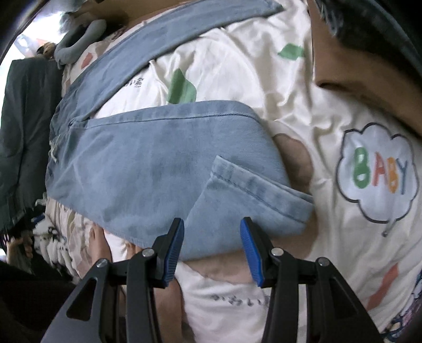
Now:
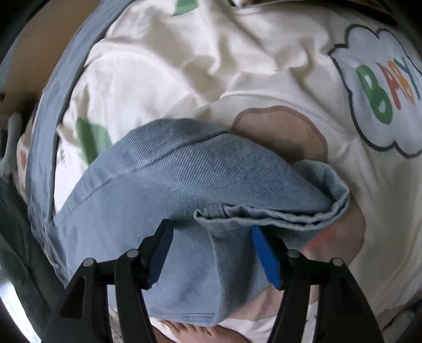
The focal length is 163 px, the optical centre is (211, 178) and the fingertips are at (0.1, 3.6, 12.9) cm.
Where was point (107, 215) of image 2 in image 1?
[161, 139]
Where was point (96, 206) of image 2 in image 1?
[155, 129]
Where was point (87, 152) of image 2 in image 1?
[172, 95]
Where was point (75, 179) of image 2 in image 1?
[143, 104]
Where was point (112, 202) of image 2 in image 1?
[172, 133]
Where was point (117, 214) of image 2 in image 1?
[171, 143]
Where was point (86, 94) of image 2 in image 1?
[192, 58]
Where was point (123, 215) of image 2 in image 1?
[176, 147]
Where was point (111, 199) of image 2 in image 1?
[172, 131]
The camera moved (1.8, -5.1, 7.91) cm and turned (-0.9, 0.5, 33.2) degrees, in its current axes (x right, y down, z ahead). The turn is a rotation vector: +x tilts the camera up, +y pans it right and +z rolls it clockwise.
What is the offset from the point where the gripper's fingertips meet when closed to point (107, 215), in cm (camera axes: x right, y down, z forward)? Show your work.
Match in image 1: (161, 139)
Lens distortion: too large to triangulate
Depth by eye ≈ 14.4 cm
Right of the camera ≈ -11.1 cm
Down from the camera ≈ 3.9 cm
Offset = (right, down, depth) - fingertips = (-11.1, 3.9, 14.4) - (0.1, 3.6, 12.9) = (-11.2, 0.3, 1.5) cm
Between the fingers? no
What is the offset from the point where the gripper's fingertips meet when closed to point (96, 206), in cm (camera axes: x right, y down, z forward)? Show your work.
Match in image 1: (155, 129)
Lens distortion: too large to triangulate
Depth by eye ≈ 14.9 cm
Right of the camera ≈ -13.1 cm
Down from the camera ≈ 3.2 cm
Offset = (right, down, depth) - fingertips = (-13.1, 3.2, 14.9) - (0.1, 3.6, 12.9) = (-13.2, -0.4, 2.0) cm
Between the fingers? no
